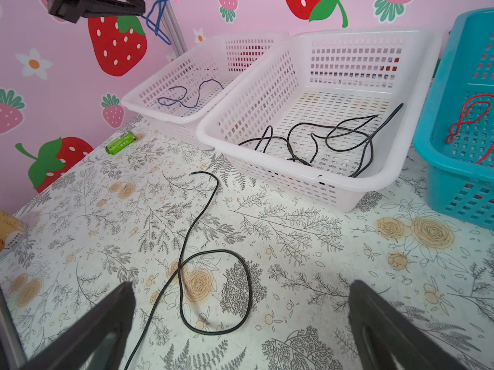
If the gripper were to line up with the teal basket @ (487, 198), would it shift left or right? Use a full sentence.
From the hand's current position, the teal basket @ (487, 198) is to the right.

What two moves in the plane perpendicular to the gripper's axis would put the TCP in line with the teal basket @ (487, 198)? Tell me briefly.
The gripper should go 230 mm right and 26 mm down.

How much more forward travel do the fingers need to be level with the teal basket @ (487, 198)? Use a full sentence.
The teal basket @ (487, 198) lies ahead of the gripper tips, along the gripper axis, by 105 mm.

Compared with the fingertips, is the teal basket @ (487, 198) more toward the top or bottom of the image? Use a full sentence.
The teal basket @ (487, 198) is nearer the top of the image than the fingertips.

